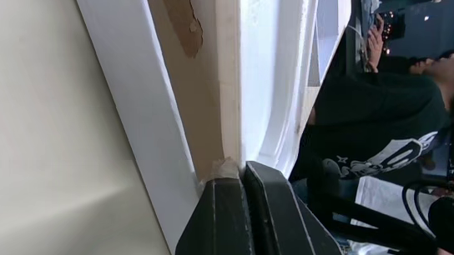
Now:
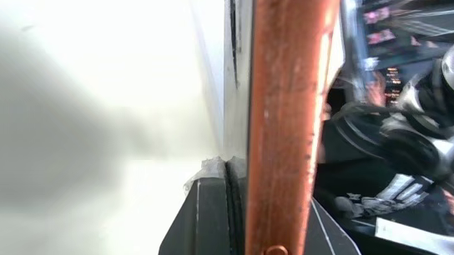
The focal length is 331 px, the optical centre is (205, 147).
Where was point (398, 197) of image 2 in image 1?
[388, 162]
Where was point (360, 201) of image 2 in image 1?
[348, 164]
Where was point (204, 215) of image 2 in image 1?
on the gripper
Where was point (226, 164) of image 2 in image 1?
on the gripper
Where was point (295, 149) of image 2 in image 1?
moved
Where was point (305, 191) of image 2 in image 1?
moved
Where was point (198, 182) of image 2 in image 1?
on the gripper
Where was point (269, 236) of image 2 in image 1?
moved
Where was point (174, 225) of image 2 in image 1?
on the gripper
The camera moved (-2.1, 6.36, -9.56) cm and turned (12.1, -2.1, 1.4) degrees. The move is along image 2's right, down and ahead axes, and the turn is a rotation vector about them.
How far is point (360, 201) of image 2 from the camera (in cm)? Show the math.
Same point in image 1: (348, 164)
Lens distortion: small
Corrected for the turn = (348, 164) rotated by (-12.1, 2.1, -1.4) degrees = (369, 233)
Disparity in y = 233 - 201 = 32 px
Pixels from centre = 233 - 147 = 86 px
Depth = (focal length × move down - pixels from centre × move ahead) / disparity = (331 × 6.36 - 86 × (-9.56)) / 32 = (2105.16 - (-822.16)) / 32 = 2927.32 / 32 = 91.5 cm
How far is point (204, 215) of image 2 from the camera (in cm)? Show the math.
Same point in image 1: it moves with the camera, so can't triangulate
Depth ≈ 6.8 cm
